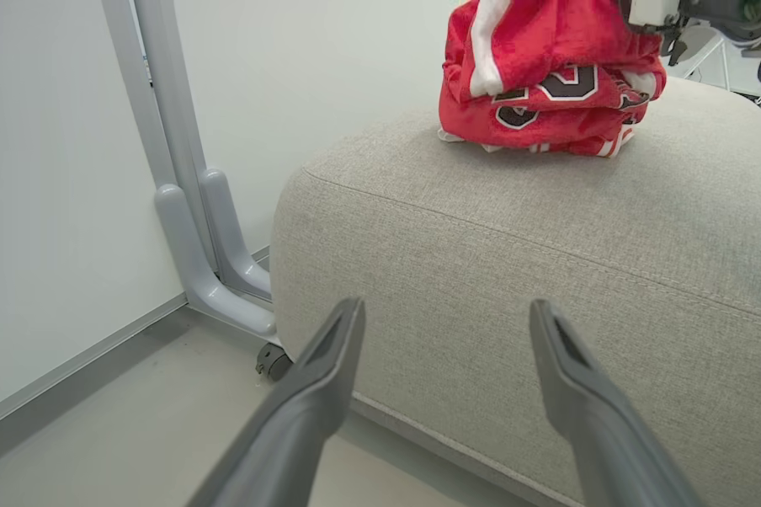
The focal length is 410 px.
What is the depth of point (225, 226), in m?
0.578
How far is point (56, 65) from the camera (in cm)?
36.2
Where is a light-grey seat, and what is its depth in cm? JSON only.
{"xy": [690, 247], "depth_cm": 27.2}
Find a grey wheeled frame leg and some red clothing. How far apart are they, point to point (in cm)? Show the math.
Grey wheeled frame leg: pixel (211, 297), depth ~ 55.7 cm
Red clothing: pixel (525, 99), depth ~ 30.1 cm
Difference in the image plane ~ 40.0 cm
Depth difference = 55.7 - 30.1 = 25.6 cm
Straight-line distance = sqrt(difference in the image plane**2 + depth difference**2) = sqrt(40.0**2 + 25.6**2) = 47.5 cm
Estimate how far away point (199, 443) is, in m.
0.467
